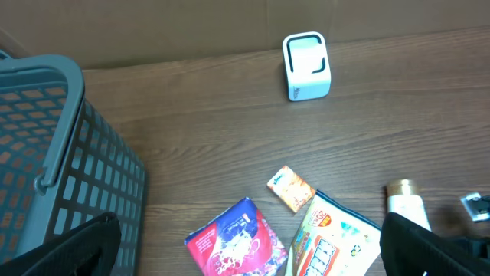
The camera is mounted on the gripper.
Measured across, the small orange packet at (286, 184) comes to 7.3 cm.
